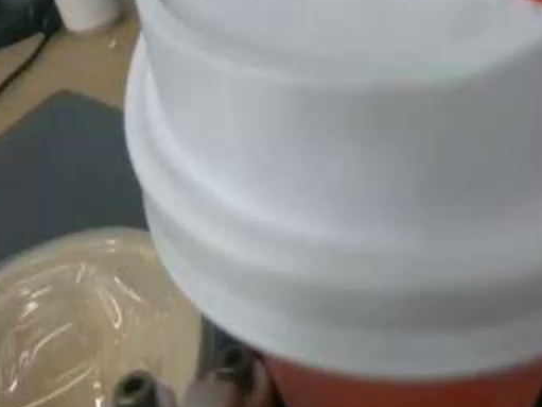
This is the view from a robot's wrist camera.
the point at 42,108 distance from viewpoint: 52cm
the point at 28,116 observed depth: 51cm
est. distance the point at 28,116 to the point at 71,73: 6cm
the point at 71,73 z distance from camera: 55cm
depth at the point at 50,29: 62cm
